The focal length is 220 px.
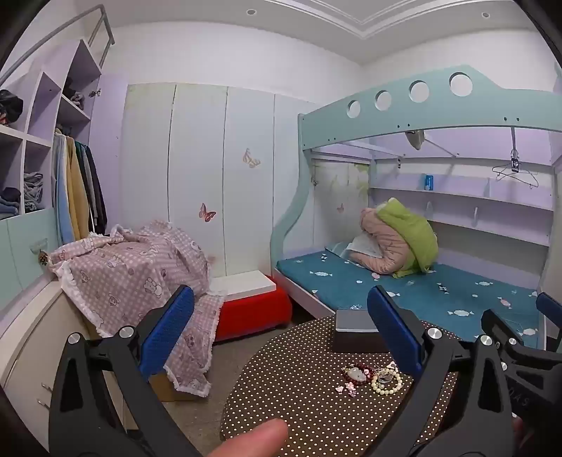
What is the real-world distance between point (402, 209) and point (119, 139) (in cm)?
209.3

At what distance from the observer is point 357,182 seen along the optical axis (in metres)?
2.073

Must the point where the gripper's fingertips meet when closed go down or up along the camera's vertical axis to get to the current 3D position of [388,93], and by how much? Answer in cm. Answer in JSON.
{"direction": "up", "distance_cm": 74.6}

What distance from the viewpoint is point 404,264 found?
135.6 cm

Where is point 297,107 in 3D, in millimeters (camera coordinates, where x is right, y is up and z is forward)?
(136, 1017, 1646)

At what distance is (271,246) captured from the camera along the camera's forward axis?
1735mm

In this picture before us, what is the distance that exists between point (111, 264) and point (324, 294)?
3.705 feet

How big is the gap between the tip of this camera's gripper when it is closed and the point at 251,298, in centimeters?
131.6

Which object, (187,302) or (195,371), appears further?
(195,371)

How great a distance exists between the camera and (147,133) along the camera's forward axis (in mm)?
1162

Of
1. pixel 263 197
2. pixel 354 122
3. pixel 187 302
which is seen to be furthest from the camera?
pixel 263 197

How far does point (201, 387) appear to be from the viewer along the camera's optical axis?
0.803m

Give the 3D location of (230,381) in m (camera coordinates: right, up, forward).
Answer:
(-0.296, -0.895, 0.986)

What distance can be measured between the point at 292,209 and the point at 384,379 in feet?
4.994

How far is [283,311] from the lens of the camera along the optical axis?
4.837ft

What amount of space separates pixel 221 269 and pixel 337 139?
125.4cm

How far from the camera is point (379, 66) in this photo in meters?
1.720

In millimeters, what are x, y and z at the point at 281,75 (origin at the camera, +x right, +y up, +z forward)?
(-3, 1301, 1537)

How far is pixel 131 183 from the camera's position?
1.170 m

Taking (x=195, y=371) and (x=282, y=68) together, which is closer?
(x=195, y=371)

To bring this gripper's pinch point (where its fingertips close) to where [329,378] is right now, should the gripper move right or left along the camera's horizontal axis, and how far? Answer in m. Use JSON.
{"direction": "right", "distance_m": 0.098}

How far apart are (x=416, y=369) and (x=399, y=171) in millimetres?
2179

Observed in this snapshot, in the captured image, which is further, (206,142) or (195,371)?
(206,142)

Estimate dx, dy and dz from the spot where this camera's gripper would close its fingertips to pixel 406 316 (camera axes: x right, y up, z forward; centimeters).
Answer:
(5.5, -0.5, -5.4)

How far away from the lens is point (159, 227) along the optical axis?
1.173 meters

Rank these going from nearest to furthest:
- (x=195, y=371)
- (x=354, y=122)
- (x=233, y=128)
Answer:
(x=195, y=371), (x=354, y=122), (x=233, y=128)

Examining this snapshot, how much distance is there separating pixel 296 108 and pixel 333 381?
1.853 meters
